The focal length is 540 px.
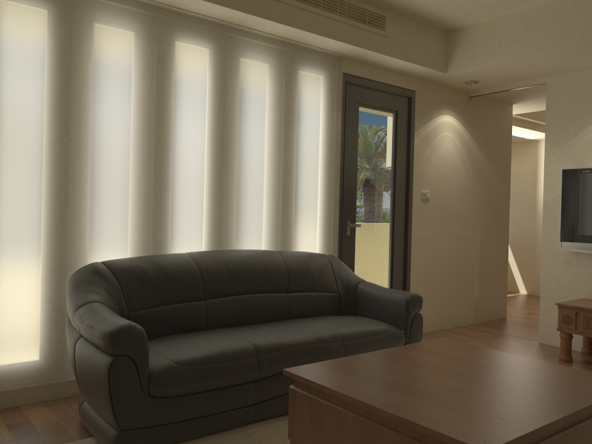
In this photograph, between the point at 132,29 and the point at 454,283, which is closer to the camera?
the point at 132,29

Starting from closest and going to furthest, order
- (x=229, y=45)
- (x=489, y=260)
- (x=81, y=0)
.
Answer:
(x=81, y=0) → (x=229, y=45) → (x=489, y=260)

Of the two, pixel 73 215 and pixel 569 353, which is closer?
pixel 73 215

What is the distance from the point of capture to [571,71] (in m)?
4.99

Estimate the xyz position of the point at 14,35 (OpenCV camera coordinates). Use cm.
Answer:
(-164, -109, 315)

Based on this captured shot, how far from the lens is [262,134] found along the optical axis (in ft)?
13.9

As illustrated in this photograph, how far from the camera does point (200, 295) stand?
3.46m

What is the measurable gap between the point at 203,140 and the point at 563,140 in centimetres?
342

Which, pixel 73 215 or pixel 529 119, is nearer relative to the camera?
pixel 73 215

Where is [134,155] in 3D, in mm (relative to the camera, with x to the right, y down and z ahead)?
(-1081, -443, 3613)

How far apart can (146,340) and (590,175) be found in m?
4.11

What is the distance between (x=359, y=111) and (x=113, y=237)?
257 centimetres

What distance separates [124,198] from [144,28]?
1.15 meters

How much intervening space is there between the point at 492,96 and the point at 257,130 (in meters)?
3.25

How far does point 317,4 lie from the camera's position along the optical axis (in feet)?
14.6

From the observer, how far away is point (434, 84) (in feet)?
18.3

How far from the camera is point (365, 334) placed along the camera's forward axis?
139 inches

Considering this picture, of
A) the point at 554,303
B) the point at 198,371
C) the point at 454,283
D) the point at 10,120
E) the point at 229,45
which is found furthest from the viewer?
the point at 454,283

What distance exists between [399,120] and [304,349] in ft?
9.50

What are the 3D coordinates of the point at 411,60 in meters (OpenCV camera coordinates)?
(1.06, -1.47, 4.89)

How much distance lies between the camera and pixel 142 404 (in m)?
2.61

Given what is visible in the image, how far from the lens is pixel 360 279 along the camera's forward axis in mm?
4300

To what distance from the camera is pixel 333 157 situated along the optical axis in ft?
15.4
